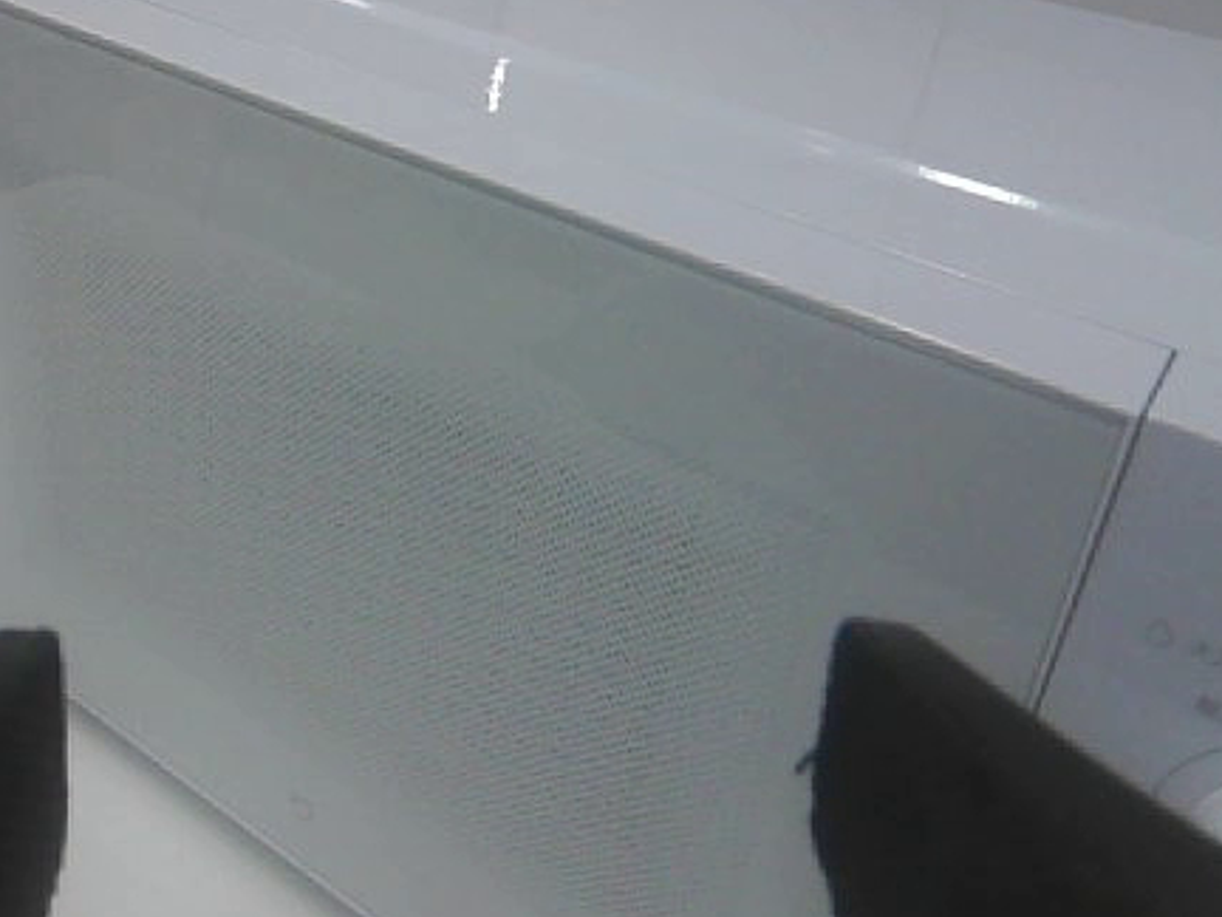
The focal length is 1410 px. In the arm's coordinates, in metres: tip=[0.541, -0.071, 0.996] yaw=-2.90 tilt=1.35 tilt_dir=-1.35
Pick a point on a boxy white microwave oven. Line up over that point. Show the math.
Boxy white microwave oven: at (496, 307)
Spot straight below the gripper: (417, 871)
Gap right in the picture ≈ 0.022 m
Gap up in the picture ≈ 0.174 m
Picture right, in the arm's axes = (cos(yaw), sin(yaw)) = (cos(-2.90), sin(-2.90)) = (-0.971, -0.239)
Picture up, in the arm's axes = (-sin(yaw), cos(yaw)) = (0.239, -0.971)
Move = gap right · picture right + gap up · picture up = 0.022 · (-0.971, -0.239) + 0.174 · (0.239, -0.971) = (0.020, -0.174) m
Target = tip + move = (0.541, -0.071) + (0.020, -0.174) = (0.561, -0.245) m
Distance to move = √(0.020² + (-0.174)²) = 0.175 m
Lined up before moving (within 0.02 m)? 0.175 ≥ 0.02, so no
